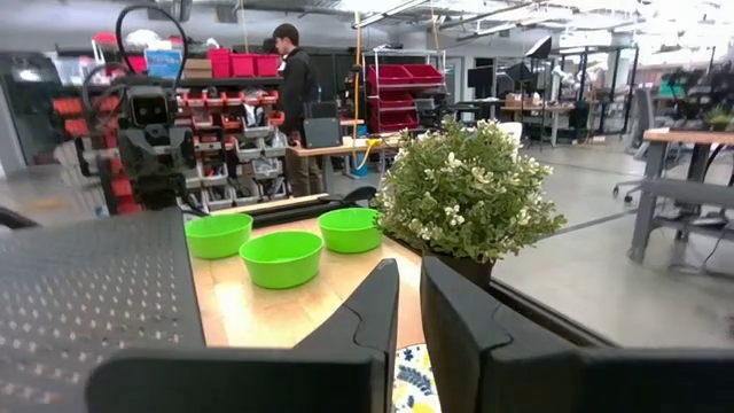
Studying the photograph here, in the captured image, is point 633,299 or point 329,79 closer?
point 633,299

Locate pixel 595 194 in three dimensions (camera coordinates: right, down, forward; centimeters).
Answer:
(238.0, -16.4, 388.0)

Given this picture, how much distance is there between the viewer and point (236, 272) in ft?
1.823

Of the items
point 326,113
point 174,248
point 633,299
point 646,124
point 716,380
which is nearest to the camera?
point 716,380

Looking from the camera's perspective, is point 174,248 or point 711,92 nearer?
point 174,248

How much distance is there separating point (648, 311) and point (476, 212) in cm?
214.6

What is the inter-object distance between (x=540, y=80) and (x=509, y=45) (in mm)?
673

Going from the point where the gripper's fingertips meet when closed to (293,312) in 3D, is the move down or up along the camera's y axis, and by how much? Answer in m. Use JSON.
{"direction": "down", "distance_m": 0.105}

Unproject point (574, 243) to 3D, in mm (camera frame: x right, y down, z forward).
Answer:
(1538, 253, 2778)

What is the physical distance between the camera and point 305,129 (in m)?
2.570

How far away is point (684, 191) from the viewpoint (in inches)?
90.52

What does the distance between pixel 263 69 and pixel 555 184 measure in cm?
346.6

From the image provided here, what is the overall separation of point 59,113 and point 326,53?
310.4 cm

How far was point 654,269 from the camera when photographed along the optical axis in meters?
2.357

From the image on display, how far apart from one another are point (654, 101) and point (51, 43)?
5.758 meters

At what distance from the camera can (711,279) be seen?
7.230ft

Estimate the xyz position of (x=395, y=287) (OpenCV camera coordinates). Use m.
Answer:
(0.006, 0.018, 0.084)

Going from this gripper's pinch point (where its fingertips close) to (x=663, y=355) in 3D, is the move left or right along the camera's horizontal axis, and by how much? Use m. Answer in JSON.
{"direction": "right", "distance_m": 0.018}

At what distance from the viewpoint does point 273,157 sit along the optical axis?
8.212ft

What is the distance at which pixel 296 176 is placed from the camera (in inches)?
101.88

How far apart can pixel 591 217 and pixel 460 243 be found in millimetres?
3470

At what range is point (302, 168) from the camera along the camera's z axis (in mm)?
2585

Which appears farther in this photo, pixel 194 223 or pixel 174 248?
pixel 194 223

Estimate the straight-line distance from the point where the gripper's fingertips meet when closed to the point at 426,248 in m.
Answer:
0.302

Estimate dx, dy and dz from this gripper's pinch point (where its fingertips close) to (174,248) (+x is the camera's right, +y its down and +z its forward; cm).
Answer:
(-16.7, 1.2, 18.9)

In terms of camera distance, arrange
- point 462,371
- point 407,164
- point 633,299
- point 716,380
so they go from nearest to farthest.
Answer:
point 716,380 < point 462,371 < point 407,164 < point 633,299

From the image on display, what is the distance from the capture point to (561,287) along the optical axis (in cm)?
220.3
